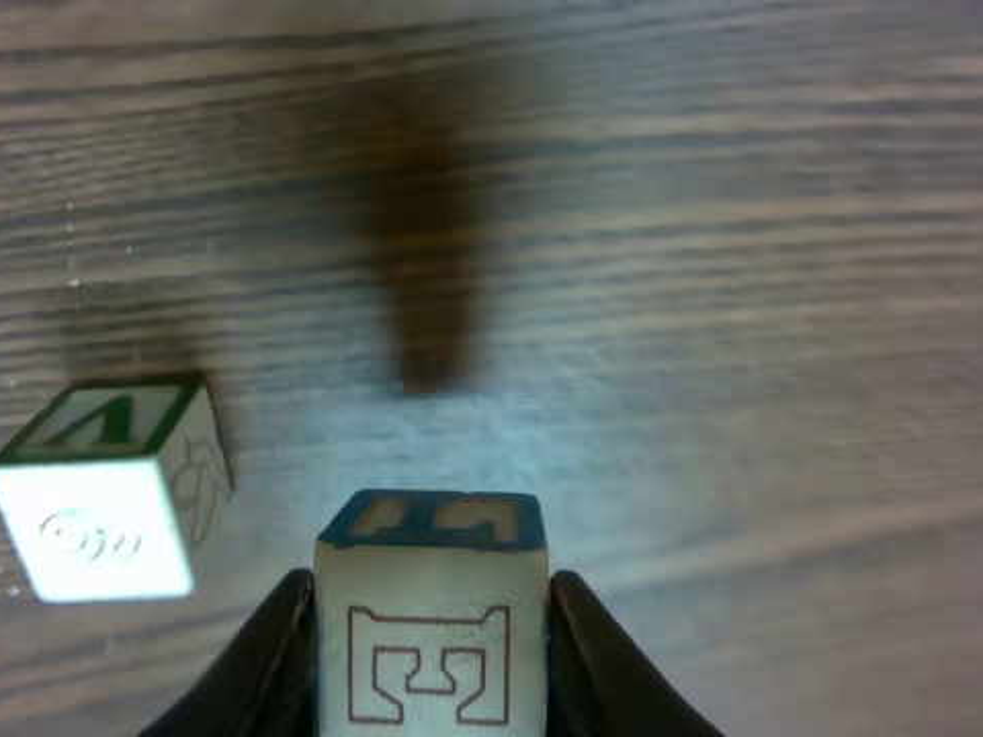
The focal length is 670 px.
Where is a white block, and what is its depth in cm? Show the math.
Location: (429, 555)
Edge pixels: (318, 614), (543, 614)
Size in the image = 543 − 318 = 225 px
Real size ≈ 2.8 cm
Depth = focal length × real size ÷ size in the image = 670 × 2.8 ÷ 225 = 8.3 cm
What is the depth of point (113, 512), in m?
0.114
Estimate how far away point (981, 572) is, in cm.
16.1
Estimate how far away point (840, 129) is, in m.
0.115
